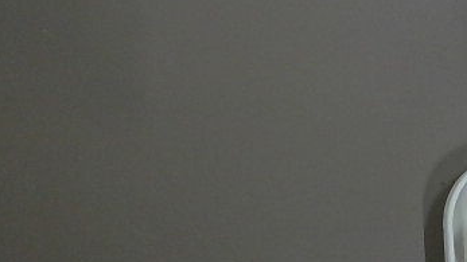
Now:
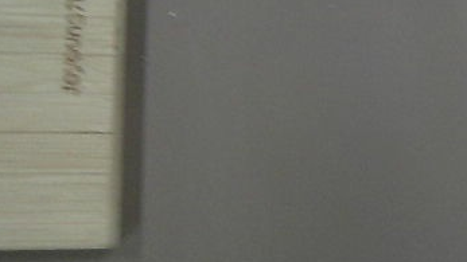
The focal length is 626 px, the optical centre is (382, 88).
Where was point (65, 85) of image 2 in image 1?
out of view
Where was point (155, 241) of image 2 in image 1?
out of view
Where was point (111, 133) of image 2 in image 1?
out of view
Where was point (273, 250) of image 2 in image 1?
out of view
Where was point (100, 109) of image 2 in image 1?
out of view
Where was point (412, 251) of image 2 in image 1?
out of view
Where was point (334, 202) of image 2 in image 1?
out of view
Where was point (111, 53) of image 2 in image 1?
out of view
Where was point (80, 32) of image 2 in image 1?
out of view
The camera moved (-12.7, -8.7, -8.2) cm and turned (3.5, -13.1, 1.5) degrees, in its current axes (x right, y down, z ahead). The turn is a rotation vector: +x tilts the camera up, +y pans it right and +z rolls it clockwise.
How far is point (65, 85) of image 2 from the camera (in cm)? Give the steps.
In image 1: out of view, so can't triangulate
Depth by eye ≈ 35.8 cm
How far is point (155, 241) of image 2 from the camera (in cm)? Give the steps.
In image 1: out of view, so can't triangulate
Depth by eye ≈ 36.3 cm
